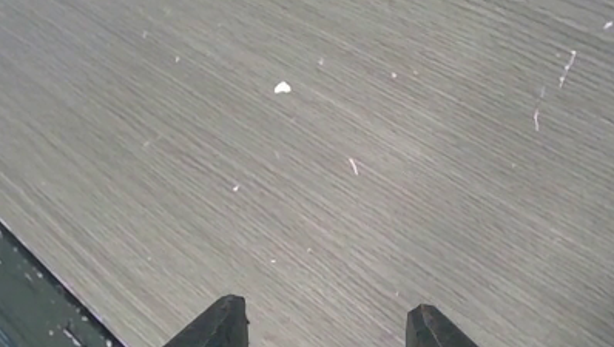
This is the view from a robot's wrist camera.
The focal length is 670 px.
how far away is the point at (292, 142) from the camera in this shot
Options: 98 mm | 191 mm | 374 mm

374 mm

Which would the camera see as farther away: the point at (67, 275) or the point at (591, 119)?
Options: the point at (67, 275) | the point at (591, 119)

the point at (67, 275)

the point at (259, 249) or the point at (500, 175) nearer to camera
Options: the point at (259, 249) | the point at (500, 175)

the point at (500, 175)

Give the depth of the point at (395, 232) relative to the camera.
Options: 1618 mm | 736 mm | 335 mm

335 mm

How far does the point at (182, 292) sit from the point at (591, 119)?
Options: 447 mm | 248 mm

248 mm

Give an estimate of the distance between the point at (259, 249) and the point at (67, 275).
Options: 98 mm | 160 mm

160 mm

